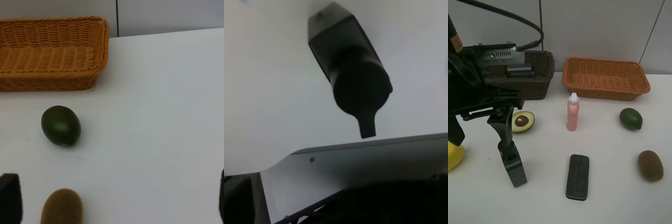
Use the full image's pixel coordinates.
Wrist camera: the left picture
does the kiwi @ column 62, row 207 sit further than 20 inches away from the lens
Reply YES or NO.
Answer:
NO
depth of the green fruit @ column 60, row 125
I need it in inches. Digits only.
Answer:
16.9
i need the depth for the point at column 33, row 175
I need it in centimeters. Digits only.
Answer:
43.1
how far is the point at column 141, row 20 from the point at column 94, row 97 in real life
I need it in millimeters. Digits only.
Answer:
272
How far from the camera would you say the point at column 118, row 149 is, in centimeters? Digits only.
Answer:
45.6
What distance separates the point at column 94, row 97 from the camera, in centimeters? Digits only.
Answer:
54.5
